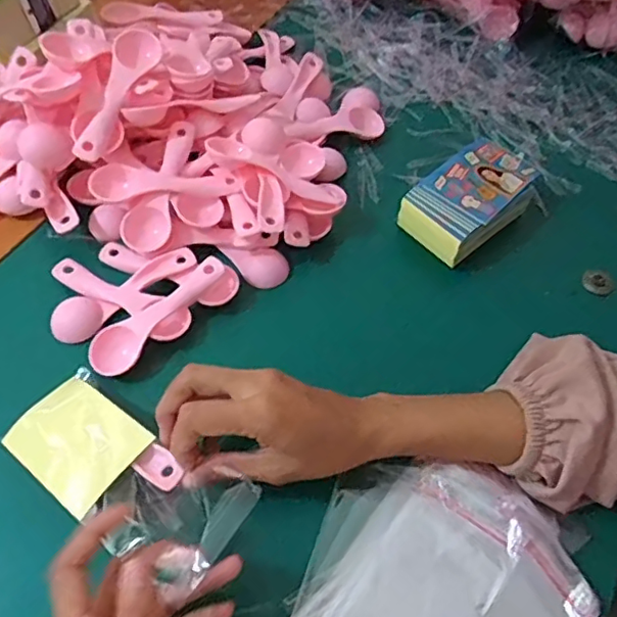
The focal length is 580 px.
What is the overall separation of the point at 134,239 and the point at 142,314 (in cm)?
6.2

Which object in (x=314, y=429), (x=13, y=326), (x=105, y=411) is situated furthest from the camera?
(x=13, y=326)

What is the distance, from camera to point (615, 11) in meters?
0.569

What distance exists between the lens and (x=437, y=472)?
1.196ft

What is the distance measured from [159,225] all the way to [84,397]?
140 millimetres

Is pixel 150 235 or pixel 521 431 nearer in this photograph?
pixel 521 431

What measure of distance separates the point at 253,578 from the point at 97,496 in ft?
0.331

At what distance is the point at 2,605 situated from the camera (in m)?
0.337

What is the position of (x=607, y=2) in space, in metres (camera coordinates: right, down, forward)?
(0.287, -0.294, 0.562)

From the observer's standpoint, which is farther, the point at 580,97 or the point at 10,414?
the point at 580,97

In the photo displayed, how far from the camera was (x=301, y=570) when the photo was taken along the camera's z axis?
1.105 feet

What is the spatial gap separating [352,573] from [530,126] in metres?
0.429

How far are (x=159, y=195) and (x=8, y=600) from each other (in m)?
0.283

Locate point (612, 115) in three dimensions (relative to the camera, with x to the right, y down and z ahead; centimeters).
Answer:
(28.9, -18.3, 55.5)

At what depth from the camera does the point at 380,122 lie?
542mm

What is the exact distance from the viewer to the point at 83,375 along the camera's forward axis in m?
0.394

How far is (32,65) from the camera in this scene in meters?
0.455

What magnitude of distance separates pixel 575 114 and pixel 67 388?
0.503 meters

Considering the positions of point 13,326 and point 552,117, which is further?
point 552,117

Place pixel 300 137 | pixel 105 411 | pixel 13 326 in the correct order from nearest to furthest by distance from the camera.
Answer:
pixel 105 411
pixel 13 326
pixel 300 137

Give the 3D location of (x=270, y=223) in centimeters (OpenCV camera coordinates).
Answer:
(-2.8, -6.3, 43.4)

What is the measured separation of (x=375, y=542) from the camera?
34.3 cm

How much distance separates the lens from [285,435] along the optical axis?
1.047 feet
